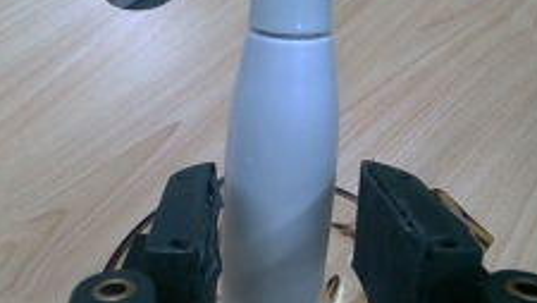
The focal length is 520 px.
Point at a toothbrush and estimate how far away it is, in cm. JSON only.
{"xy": [285, 110], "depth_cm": 9.0}
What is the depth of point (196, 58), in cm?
29.4
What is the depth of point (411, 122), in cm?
26.6
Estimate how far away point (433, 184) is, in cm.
24.4
